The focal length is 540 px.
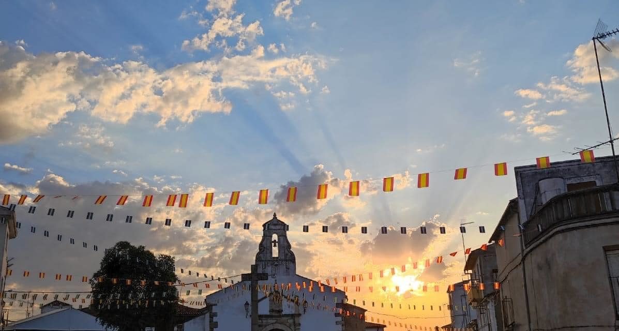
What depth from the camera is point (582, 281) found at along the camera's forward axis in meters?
15.9

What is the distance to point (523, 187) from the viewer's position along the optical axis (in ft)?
72.2

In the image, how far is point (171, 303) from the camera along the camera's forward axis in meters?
44.2

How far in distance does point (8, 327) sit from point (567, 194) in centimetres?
4665

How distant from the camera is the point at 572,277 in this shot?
1608 cm

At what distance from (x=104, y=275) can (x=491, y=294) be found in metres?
30.2

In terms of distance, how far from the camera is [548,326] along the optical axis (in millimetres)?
17516

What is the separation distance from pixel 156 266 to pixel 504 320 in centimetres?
2965

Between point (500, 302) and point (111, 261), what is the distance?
1234 inches

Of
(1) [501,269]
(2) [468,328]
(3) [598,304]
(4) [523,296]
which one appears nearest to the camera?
(3) [598,304]

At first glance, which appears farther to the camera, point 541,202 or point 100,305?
point 100,305

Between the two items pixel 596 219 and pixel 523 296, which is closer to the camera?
pixel 596 219

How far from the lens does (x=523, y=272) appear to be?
66.9 ft

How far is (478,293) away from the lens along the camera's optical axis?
34031mm

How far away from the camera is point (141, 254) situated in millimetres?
45406

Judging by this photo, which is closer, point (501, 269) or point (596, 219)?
point (596, 219)

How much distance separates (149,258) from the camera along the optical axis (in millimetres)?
45469

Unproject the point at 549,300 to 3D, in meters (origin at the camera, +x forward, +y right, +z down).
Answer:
(17.30, 7.68, 4.30)

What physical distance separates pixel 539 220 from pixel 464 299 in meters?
42.6

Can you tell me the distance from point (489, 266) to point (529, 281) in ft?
46.1

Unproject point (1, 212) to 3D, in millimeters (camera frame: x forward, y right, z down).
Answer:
(34375, -19539, 3005)

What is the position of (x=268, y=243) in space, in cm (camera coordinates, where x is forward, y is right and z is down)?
(4344, -332, 629)

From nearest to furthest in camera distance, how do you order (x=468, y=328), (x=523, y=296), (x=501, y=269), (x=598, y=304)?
1. (x=598, y=304)
2. (x=523, y=296)
3. (x=501, y=269)
4. (x=468, y=328)
